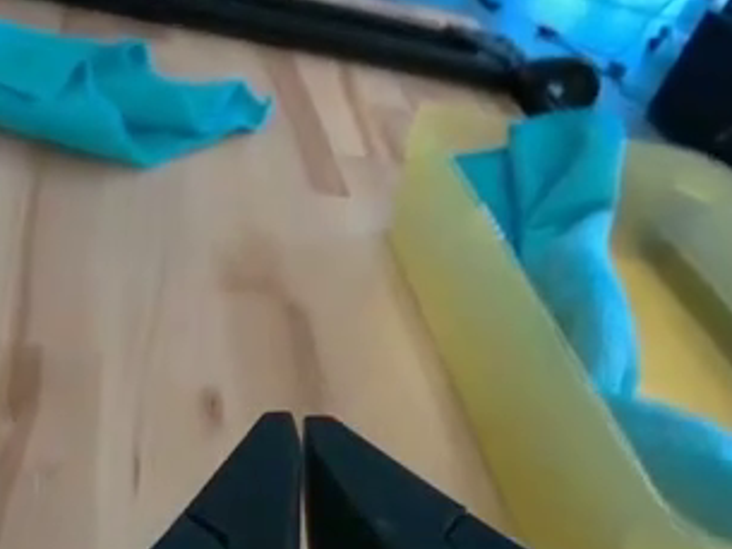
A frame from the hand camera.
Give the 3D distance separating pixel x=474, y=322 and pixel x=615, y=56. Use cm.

408.3 cm.

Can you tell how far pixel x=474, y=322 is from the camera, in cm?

31.7 cm.

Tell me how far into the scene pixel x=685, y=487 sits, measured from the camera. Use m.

0.251 m.

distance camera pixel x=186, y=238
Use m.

0.346 m.

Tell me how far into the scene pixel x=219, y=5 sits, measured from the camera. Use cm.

56.2 cm.

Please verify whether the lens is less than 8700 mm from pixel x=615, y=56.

Yes.

